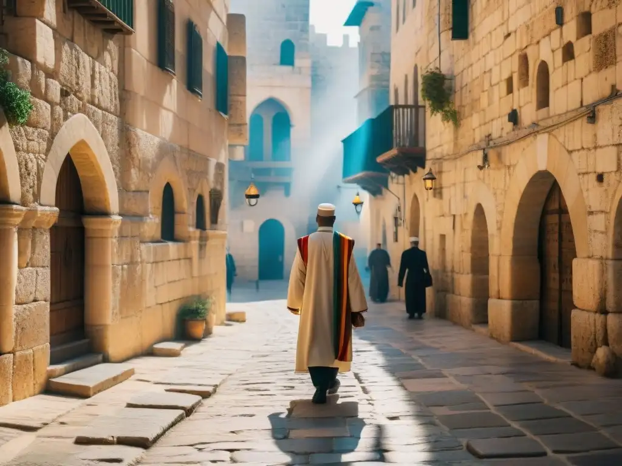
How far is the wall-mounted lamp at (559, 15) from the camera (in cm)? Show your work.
Opposite edges: (559, 5), (559, 26)
Physical span ≈ 24.2 cm
Apparent span = 26 - 5 = 21 px
Focal length ≈ 840 px
Distance from the camera = focal length * physical span / apparent span = 840 * 24.2 / 21 = 968.0 cm
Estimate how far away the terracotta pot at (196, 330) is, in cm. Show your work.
Opposite edges: (195, 318), (195, 340)
Physical span ≈ 30.8 cm
Apparent span = 340 - 318 = 22 px
Distance from the camera = focal length * physical span / apparent span = 840 * 30.8 / 22 = 1176.0 cm
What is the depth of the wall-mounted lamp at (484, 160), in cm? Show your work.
Opposite edges: (486, 148), (479, 170)
Physical span ≈ 34.1 cm
Apparent span = sqrt((486 - 479)^2 + (170 - 148)^2) = 23 px
Distance from the camera = focal length * physical span / apparent span = 840 * 34.1 / 23 = 1245.4 cm
